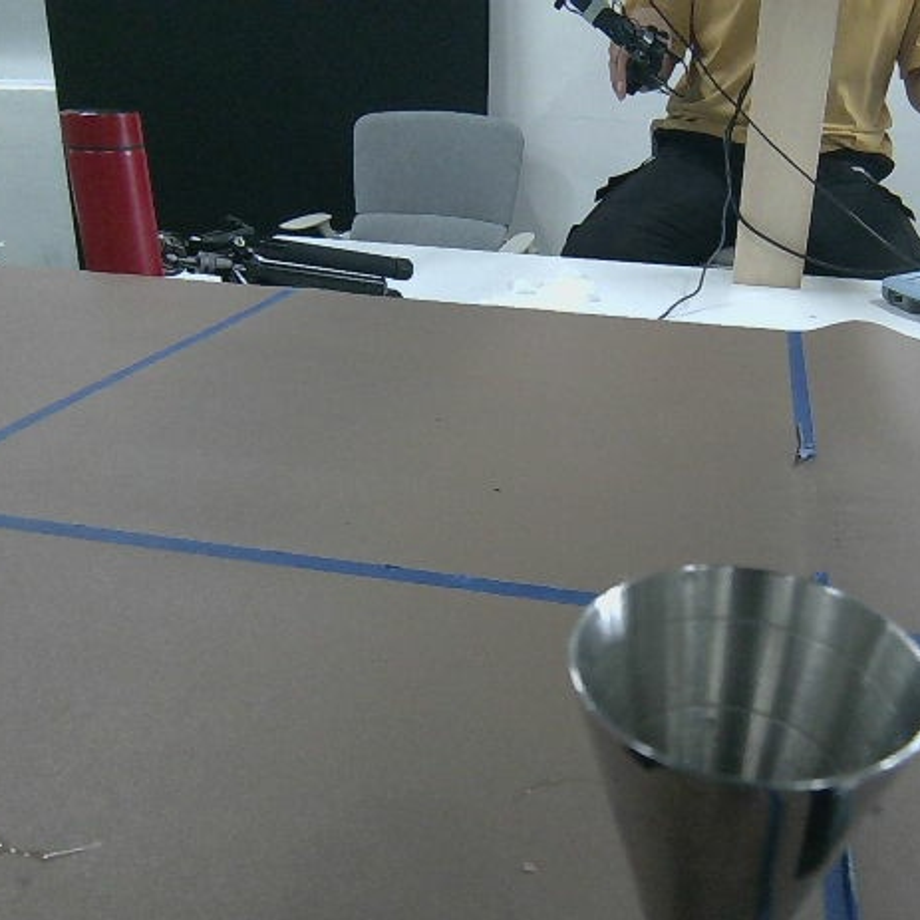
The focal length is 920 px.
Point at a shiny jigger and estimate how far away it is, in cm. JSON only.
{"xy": [758, 704], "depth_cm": 14.4}
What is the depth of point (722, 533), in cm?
40.2
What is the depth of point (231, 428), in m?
0.487
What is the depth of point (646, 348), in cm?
64.2
